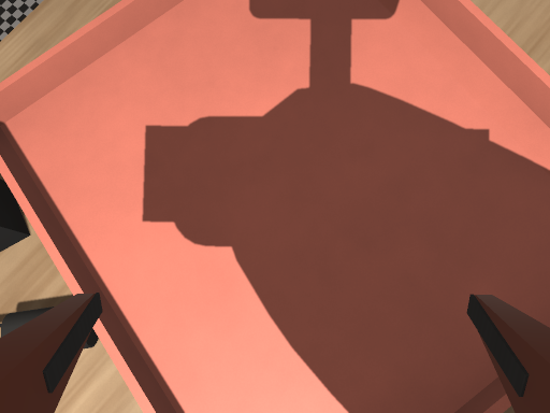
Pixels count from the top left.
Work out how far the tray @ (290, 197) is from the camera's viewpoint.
About 10.2 inches

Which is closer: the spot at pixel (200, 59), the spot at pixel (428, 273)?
The spot at pixel (428, 273)

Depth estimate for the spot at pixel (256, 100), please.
About 10.9 inches

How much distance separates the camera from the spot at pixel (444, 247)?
About 9.7 inches

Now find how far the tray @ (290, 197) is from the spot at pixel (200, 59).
About 4.2 inches

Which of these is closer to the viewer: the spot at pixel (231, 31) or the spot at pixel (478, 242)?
The spot at pixel (478, 242)

